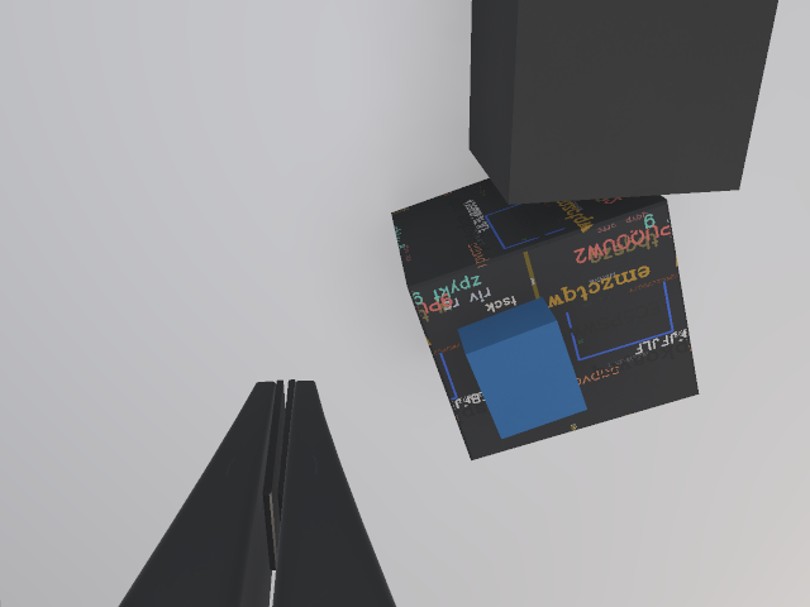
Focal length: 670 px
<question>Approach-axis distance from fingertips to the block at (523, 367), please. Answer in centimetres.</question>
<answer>4.0 centimetres</answer>
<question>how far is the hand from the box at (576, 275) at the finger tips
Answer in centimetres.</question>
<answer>9.0 centimetres</answer>
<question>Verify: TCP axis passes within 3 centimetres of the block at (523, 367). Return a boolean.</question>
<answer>False</answer>
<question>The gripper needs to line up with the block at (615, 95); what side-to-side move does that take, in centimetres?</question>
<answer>7.7 centimetres right</answer>
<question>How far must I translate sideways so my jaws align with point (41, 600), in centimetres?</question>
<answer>13.1 centimetres left</answer>
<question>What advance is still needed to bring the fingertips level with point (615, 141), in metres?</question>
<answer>0.056 metres</answer>
